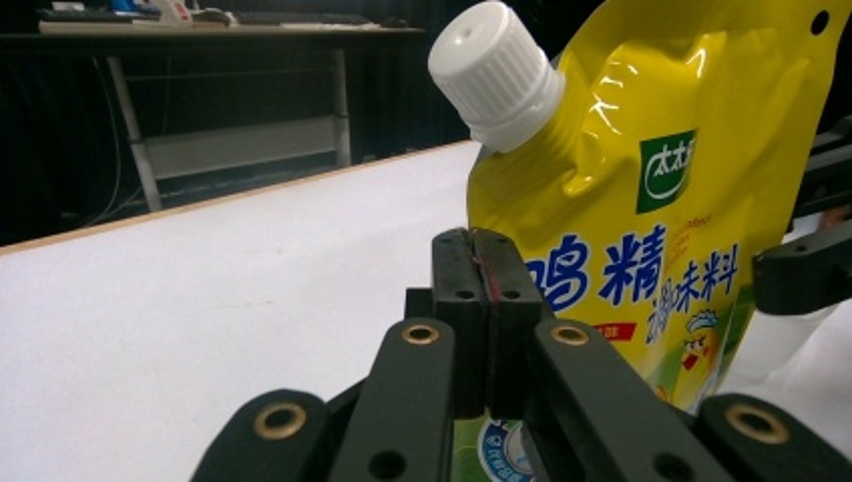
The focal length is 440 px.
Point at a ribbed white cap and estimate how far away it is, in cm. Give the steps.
Location: (501, 85)
Edges: (456, 106), (536, 44)
Size in the image = √((536 − 456)² + (106 − 44)²) = 101 px
Physical size ≈ 2.1 cm
Distance = focal length × physical size ÷ size in the image = 440 × 2.1 ÷ 101 = 9.1 cm
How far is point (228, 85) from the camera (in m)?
1.545
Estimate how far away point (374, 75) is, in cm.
188.9
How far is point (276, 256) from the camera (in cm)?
36.5
